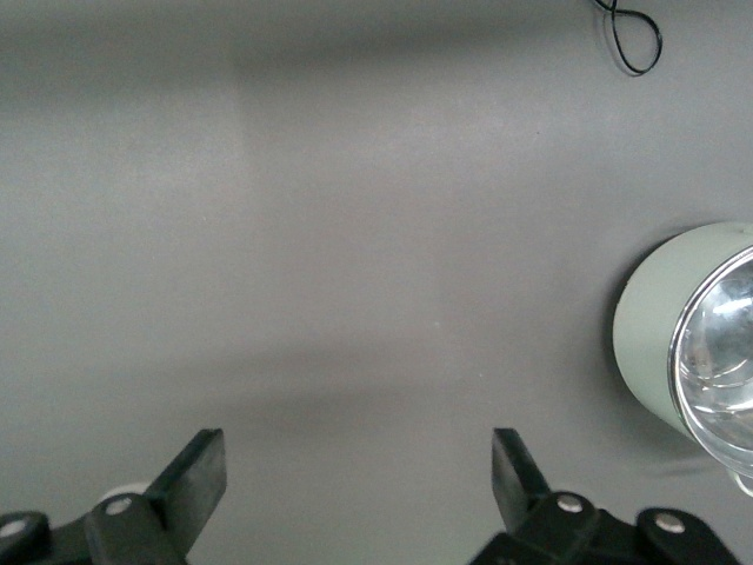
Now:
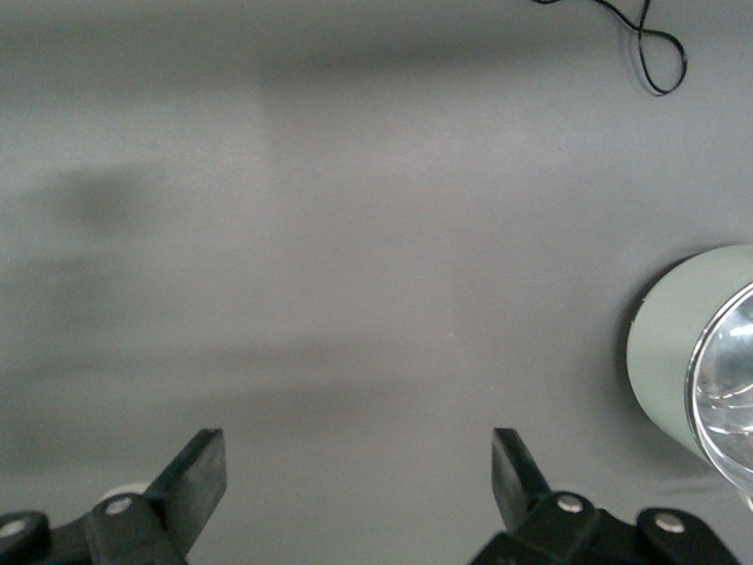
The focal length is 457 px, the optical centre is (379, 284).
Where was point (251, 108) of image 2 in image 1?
[227, 105]
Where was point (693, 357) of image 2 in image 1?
[674, 335]
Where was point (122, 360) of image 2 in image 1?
[111, 361]
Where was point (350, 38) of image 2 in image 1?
[323, 30]
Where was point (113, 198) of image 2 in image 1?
[95, 199]
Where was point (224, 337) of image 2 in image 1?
[210, 334]
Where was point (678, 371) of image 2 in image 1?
[661, 351]
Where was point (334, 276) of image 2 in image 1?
[317, 269]
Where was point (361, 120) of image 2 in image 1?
[338, 112]
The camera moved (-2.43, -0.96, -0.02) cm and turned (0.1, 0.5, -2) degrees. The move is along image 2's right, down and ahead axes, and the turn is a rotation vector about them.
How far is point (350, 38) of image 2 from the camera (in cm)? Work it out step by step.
In image 1: (323, 30)
Lens distortion: small
With the camera's turn undone = (323, 30) rotated by (-0.1, -0.5, 2) degrees = (328, 29)
Shift in x = 328 - 350 = -22 px
Pixels from centre = 328 - 379 = -51 px
Depth = (focal length × move right - pixels from centre × move ahead) / shift = (457 × (-2.43) - (-51) × (-0.02)) / (-22) = (-1110.51 - 1.02) / (-22) = -1111.53 / (-22) = 50.5 cm
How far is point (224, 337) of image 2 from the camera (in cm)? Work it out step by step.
In image 1: (210, 334)
Lens distortion: small
With the camera's turn undone = (210, 334) rotated by (-0.1, -0.5, 2) degrees = (204, 329)
Shift in x = 204 - 224 = -20 px
Pixels from centre = 204 - 379 = -175 px
Depth = (focal length × move right - pixels from centre × move ahead) / shift = (457 × (-2.43) - (-175) × (-0.02)) / (-20) = (-1110.51 - 3.5) / (-20) = -1114.01 / (-20) = 55.7 cm
